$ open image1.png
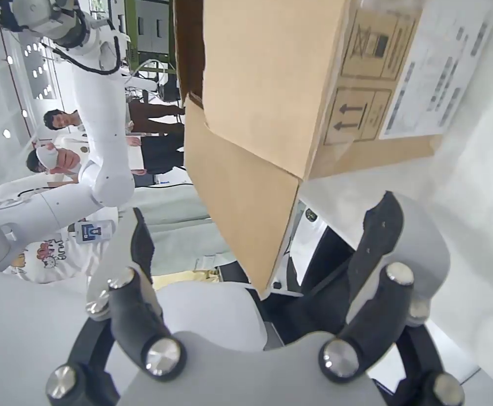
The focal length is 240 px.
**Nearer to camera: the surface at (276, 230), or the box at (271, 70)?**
The box at (271, 70).

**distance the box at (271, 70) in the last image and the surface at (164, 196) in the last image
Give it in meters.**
0.835m.

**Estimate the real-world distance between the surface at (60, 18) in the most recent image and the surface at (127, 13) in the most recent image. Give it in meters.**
1.481m.

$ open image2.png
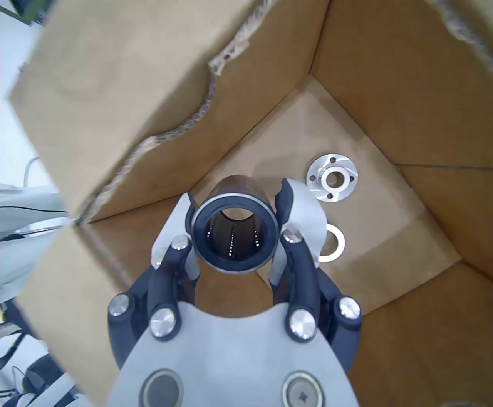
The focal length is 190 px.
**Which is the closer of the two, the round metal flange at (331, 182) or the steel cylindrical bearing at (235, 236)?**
The steel cylindrical bearing.

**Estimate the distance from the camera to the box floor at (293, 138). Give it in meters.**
0.221m.

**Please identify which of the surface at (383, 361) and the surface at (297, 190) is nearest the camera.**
The surface at (297, 190).

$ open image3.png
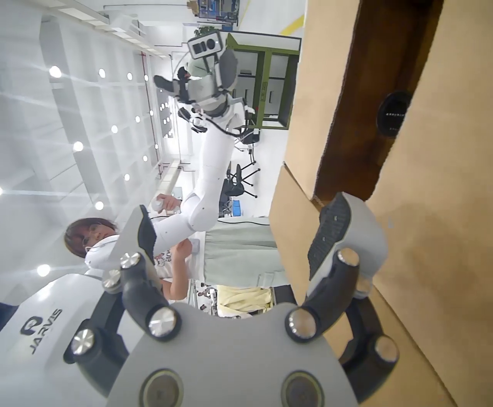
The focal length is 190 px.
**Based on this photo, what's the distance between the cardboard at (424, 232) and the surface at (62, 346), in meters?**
0.460m.

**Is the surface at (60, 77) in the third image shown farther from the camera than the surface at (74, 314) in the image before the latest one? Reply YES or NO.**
YES.

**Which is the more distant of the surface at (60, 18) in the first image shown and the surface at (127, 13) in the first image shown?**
The surface at (127, 13) in the first image shown.

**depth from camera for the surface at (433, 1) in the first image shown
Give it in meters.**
0.113m.

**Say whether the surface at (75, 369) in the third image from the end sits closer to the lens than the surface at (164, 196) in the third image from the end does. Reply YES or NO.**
YES.

